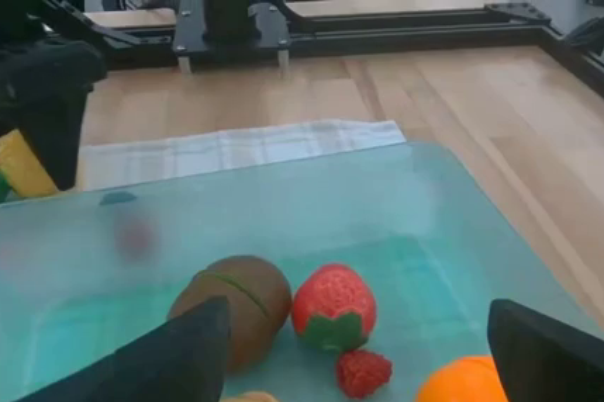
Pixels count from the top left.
[request] Are you pointing at the brown kiwi located at [242, 279] closely enough that the miss is under 30 millimetres? Return a boolean.
[reply] False
[request] The strawberry located at [362, 366] closer than 80 millimetres to the fingertips? Return a boolean.
[reply] False
[request] How far to go forward till I'm level with the brown kiwi located at [242, 279]?
[reply] About 106 millimetres, forward only.
